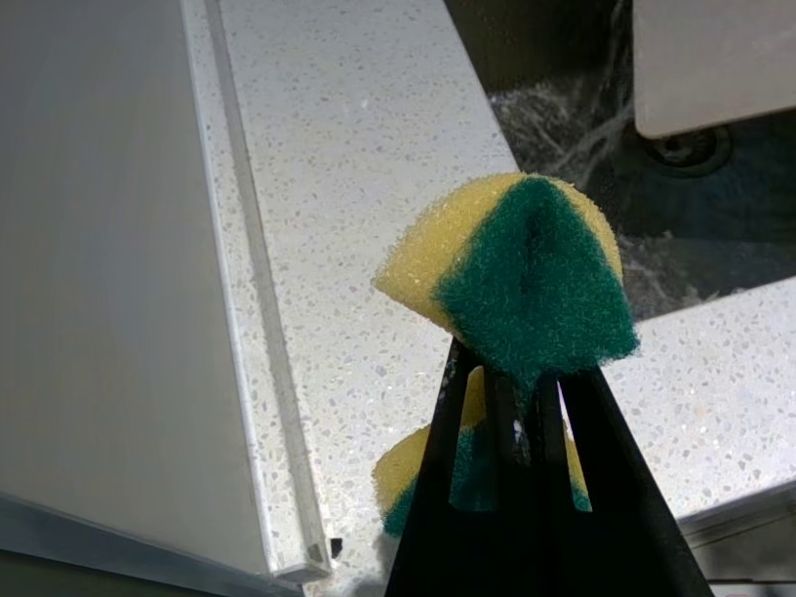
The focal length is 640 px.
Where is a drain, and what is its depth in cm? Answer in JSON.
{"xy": [689, 154], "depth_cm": 67.6}
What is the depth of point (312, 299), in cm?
34.3
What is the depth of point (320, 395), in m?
0.318
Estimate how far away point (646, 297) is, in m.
0.595
